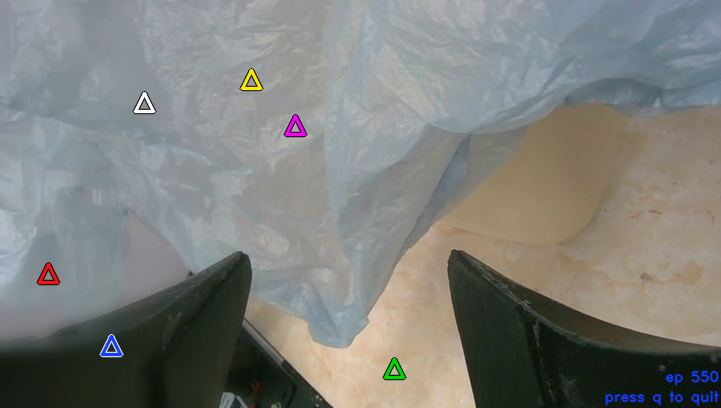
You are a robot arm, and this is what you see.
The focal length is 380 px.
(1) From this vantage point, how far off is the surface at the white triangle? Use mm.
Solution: Around 203 mm.
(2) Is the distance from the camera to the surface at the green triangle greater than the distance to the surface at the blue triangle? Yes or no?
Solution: Yes
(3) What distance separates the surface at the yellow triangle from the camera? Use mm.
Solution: Roughly 198 mm.
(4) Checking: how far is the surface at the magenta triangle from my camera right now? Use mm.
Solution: Its depth is about 207 mm.
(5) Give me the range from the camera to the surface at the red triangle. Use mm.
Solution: 225 mm from the camera.
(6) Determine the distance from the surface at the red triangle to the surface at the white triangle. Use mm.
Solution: Close to 123 mm.
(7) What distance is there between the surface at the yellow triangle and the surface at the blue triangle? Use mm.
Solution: I'd say 162 mm.
